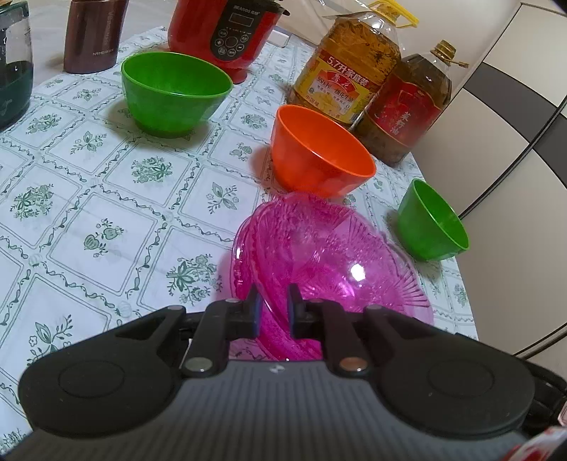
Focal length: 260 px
For this image, determine the depth of the surface at (484, 294). Answer in a sentence. -> It's about 39.0 inches away.
For this image, determine the depth of the surface at (148, 56). Answer in a sentence. -> It's about 11.2 inches away.
For this image, determine the depth of the surface at (91, 122). Answer in a sentence. -> It's about 10.3 inches away.
For this image, determine the depth of the surface at (143, 353). Answer in a sentence. -> It's about 2.4 inches away.
